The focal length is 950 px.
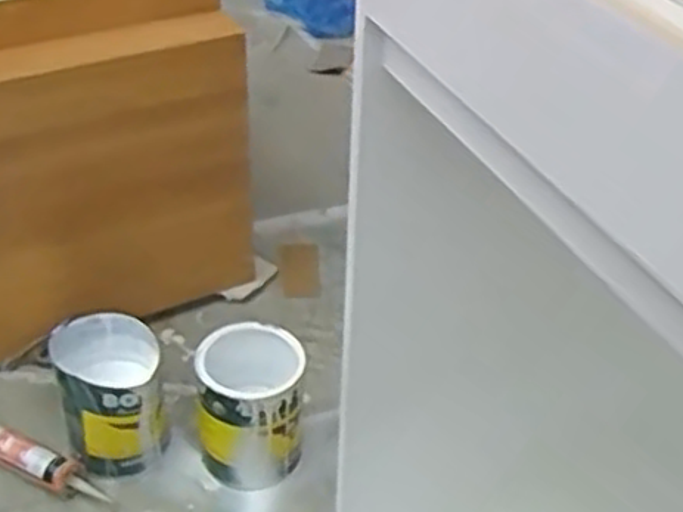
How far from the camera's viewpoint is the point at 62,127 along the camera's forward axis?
1496mm

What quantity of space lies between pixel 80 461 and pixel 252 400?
31.1 cm

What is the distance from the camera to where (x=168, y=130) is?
5.115ft

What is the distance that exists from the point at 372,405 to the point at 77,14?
754 mm

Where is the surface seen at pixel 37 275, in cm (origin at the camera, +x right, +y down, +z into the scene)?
(-48.0, 3.0, 150.1)

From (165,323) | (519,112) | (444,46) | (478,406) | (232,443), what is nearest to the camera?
(519,112)

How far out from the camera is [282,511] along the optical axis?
55.98 inches

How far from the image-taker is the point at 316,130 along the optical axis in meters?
2.46

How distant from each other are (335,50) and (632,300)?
6.857ft

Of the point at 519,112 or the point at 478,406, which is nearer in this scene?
the point at 519,112

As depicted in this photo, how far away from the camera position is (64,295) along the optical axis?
1526 millimetres

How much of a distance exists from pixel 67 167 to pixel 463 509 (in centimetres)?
81.5

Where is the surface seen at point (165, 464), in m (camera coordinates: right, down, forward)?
(-0.274, 0.325, 1.481)

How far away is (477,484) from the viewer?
1.17 meters

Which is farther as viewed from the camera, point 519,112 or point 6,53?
point 6,53

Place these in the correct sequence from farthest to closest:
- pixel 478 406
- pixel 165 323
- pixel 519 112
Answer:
pixel 165 323, pixel 478 406, pixel 519 112

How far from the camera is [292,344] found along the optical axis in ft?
4.71

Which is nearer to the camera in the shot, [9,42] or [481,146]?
[481,146]

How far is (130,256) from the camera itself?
1.58 meters

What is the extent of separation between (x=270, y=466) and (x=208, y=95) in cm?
60.6

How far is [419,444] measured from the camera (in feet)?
3.86

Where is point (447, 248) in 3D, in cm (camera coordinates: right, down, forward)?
(11.2, -0.8, 100.1)

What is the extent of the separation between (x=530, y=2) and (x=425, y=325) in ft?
1.81
